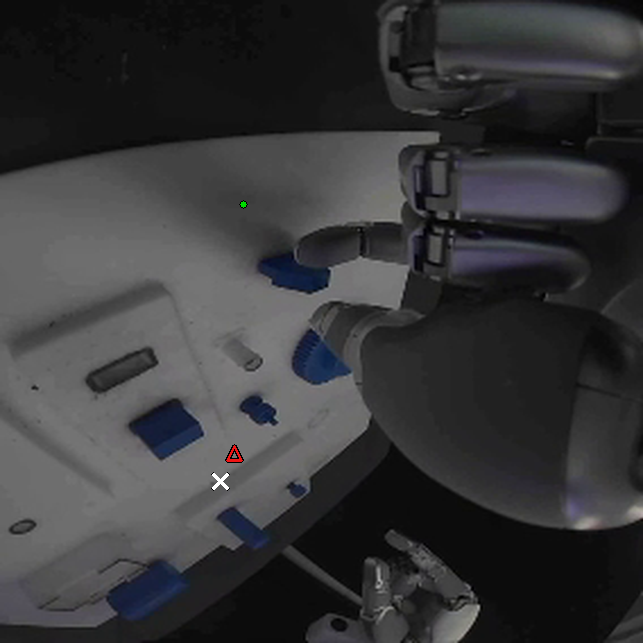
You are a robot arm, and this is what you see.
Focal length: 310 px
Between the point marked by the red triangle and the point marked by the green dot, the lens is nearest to the point marked by the green dot.
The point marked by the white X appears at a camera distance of 233 mm.
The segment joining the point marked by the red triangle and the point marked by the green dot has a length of 186 mm.
